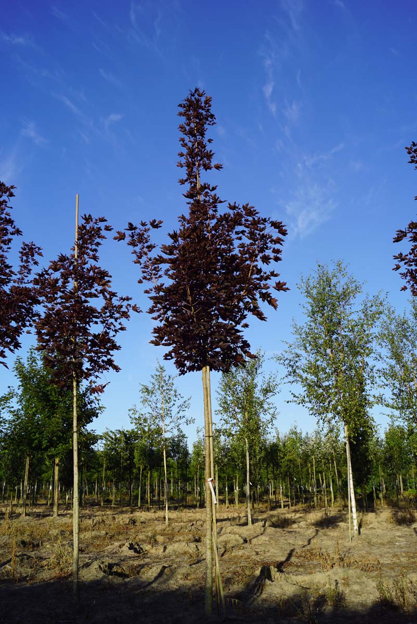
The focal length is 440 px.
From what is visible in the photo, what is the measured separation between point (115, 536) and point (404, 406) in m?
18.1

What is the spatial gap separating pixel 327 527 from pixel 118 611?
72.2 ft

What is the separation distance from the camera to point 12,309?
13.2m

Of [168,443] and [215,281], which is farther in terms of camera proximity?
[168,443]

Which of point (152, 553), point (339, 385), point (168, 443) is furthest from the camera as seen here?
point (168, 443)

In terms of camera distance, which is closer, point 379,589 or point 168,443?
point 379,589

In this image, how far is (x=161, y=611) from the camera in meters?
11.5

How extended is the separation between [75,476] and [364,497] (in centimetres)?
3658

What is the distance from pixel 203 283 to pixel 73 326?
455 centimetres

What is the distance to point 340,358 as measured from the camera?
83.5 feet

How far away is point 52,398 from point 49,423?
1884 millimetres

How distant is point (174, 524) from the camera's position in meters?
29.7

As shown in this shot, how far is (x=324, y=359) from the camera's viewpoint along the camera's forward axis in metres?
25.4

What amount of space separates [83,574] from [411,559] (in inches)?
501

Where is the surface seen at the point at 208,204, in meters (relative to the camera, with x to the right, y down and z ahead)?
(-0.01, -3.04, 12.45)

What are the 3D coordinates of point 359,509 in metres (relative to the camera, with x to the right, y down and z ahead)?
(14.32, 18.70, 41.72)

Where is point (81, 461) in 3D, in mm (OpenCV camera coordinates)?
(-11497, 13574, 39969)

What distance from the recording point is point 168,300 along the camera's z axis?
1179 cm

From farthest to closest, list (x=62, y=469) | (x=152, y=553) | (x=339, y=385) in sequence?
(x=62, y=469) > (x=339, y=385) > (x=152, y=553)

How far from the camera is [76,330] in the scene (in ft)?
43.8

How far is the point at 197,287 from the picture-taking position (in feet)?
38.2

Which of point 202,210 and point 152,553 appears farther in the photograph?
point 152,553

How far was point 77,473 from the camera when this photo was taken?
12383 millimetres
